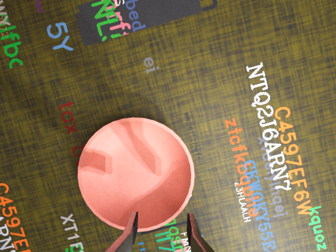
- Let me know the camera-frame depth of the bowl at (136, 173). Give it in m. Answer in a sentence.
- The distance from the camera to the bowl at (136, 173) is 0.188 meters.
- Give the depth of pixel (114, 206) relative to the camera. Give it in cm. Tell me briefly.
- The z-distance from the camera to pixel (114, 206) is 18.2 centimeters.
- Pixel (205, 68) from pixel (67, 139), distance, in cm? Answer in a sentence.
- In the real scene, pixel (205, 68) and pixel (67, 139) are separated by 15.5 centimeters, point to point.
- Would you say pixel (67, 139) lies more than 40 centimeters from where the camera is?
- no
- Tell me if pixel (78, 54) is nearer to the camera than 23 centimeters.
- yes
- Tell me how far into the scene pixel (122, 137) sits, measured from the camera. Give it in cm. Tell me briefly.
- The distance between the lens and pixel (122, 137) is 18.1 centimeters.
